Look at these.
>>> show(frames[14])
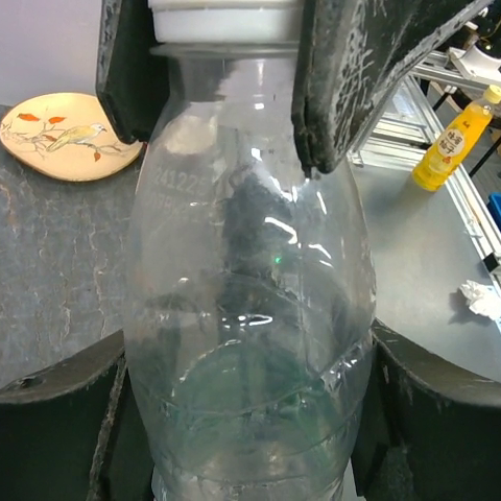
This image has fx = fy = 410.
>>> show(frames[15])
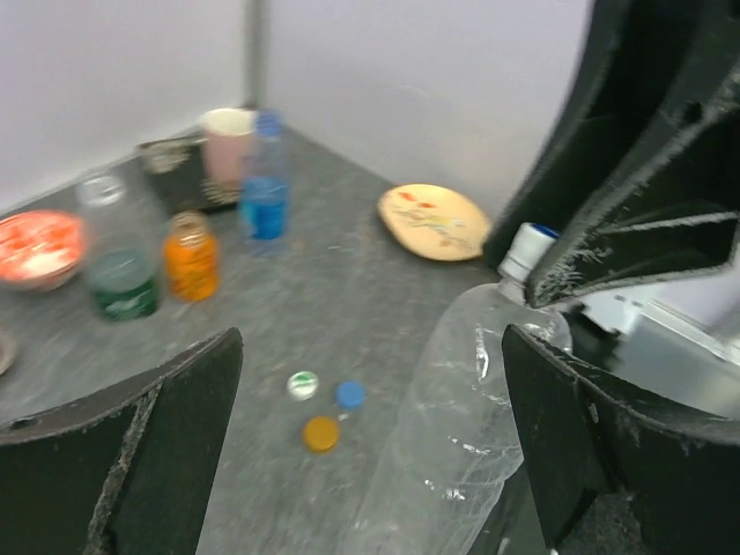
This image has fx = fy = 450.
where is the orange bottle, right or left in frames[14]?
right
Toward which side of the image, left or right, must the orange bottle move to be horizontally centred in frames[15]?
right
